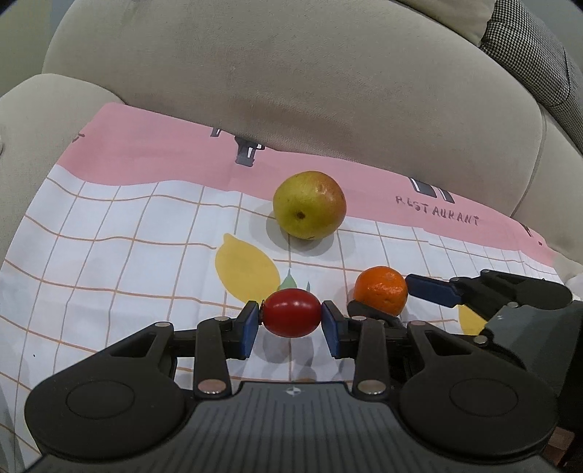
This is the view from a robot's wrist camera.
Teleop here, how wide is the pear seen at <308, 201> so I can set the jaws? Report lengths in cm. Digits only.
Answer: 6.1
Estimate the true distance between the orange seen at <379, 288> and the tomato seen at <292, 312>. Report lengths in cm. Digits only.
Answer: 8.1
